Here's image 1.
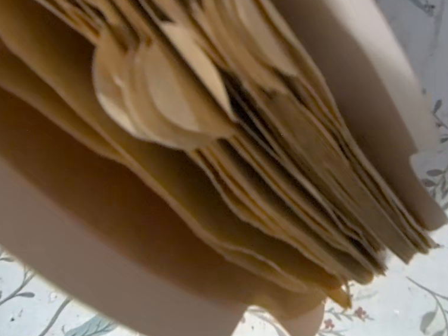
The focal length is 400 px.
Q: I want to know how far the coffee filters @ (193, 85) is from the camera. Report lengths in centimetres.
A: 6.5 centimeters
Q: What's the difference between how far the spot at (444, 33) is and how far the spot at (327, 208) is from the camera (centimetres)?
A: 5.8 centimeters
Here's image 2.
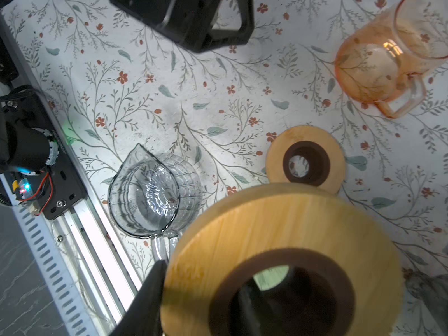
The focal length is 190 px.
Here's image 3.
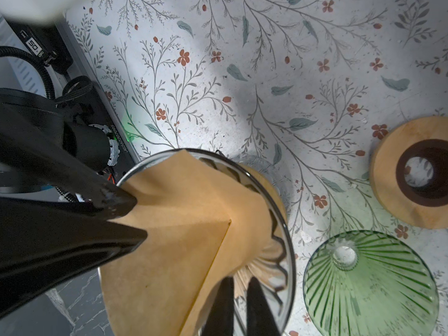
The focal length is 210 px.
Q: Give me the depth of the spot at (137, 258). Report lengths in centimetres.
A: 13.2 centimeters
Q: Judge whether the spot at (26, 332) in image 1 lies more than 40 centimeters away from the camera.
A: nope
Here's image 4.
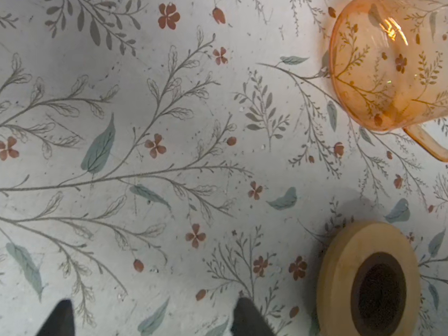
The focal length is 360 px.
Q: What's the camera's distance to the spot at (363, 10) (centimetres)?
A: 28.0 centimeters
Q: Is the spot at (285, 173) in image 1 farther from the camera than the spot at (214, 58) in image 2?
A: nope
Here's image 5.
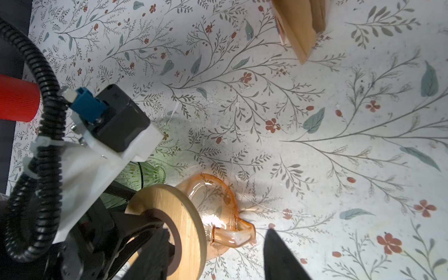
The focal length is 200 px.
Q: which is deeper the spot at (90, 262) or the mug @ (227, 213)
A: the mug @ (227, 213)
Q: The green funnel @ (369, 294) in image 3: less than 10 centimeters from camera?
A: nope
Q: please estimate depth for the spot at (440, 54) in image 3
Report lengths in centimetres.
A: 19.8 centimeters
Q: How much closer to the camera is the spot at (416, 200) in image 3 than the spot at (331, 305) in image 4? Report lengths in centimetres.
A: 9.6 centimeters
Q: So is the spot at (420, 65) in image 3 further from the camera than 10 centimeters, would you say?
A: yep
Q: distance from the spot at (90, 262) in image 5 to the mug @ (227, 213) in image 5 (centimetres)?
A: 18.6 centimeters
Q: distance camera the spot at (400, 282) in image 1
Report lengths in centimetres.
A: 15.1 centimeters
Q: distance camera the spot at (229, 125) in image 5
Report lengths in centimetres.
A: 28.9 centimeters
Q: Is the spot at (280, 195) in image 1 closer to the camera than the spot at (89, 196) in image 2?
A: yep
